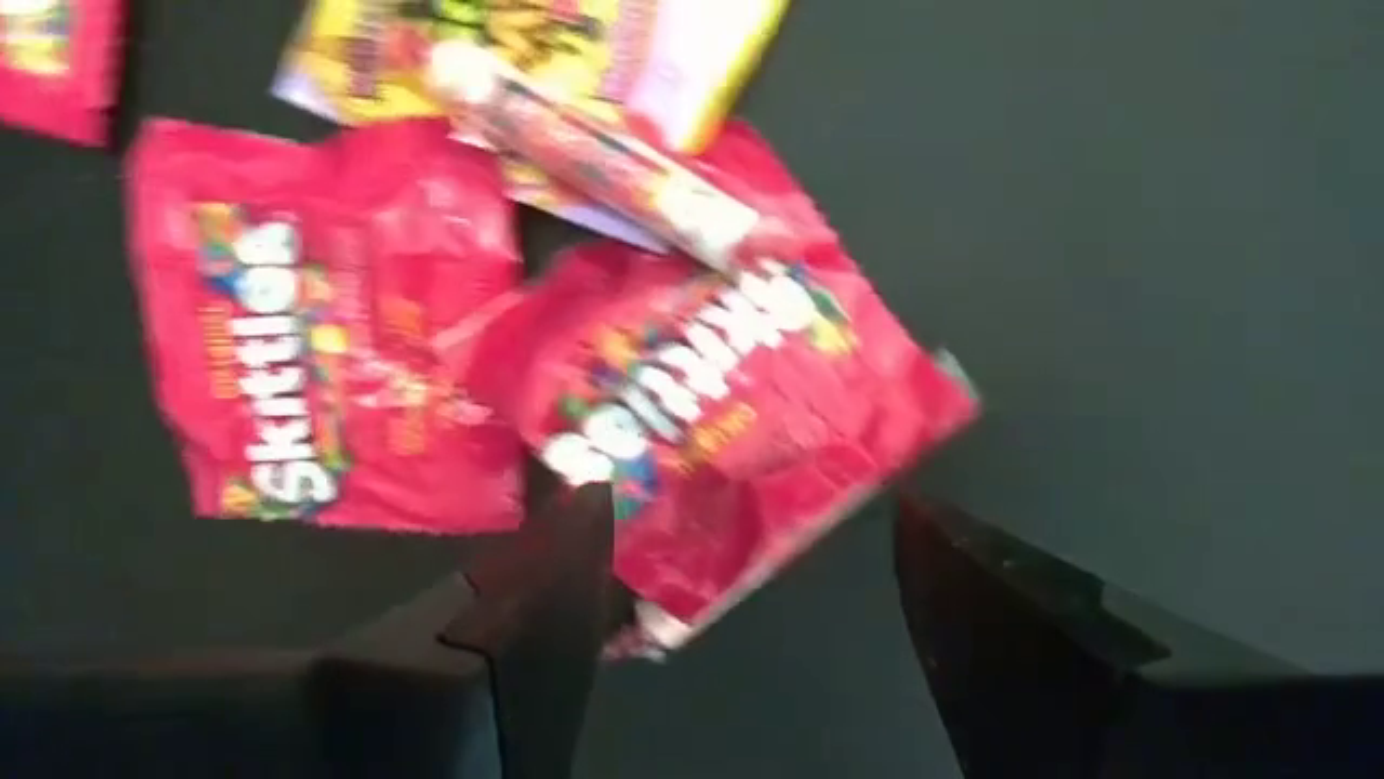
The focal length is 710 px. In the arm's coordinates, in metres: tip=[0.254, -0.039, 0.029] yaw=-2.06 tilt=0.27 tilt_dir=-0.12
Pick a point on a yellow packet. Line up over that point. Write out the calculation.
Yellow packet: at (651, 61)
Spot straight below the gripper: (768, 489)
Offset right in the image ≈ -0.022 m
Offset up in the image ≈ 0.075 m
Image right, in the arm's axes = (cos(yaw), sin(yaw)) = (cos(-2.06), sin(-2.06)) = (-0.470, -0.883)
Image up, in the arm's axes = (-sin(yaw), cos(yaw)) = (0.883, -0.470)
Move = offset right × image right + offset up × image up = -0.022 × (-0.470, -0.883) + 0.075 × (0.883, -0.470) = (0.077, -0.016) m
New position = tip + move = (0.254, -0.039) + (0.077, -0.016) = (0.331, -0.055) m
Distance to move = √(0.077² + (-0.016)²) = 0.079 m
Lined up to begin with (within 0.02 m)? 0.079 ≥ 0.02, so no
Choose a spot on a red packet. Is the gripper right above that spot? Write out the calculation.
Red packet: at (325, 249)
Spot straight below the gripper: (768, 489)
Offset right in the image ≈ -0.086 m
Offset up in the image ≈ 0.043 m
Image right, in the arm's axes = (cos(yaw), sin(yaw)) = (cos(-2.06), sin(-2.06)) = (-0.470, -0.883)
Image up, in the arm's axes = (-sin(yaw), cos(yaw)) = (0.883, -0.470)
Move = offset right × image right + offset up × image up = -0.086 × (-0.470, -0.883) + 0.043 × (0.883, -0.470) = (0.078, 0.056) m
New position = tip + move = (0.254, -0.039) + (0.078, 0.056) = (0.332, 0.017) m
Distance to move = √(0.078² + 0.056²) = 0.096 m
Lined up (within 0.02 m)? 0.096 ≥ 0.02, so no
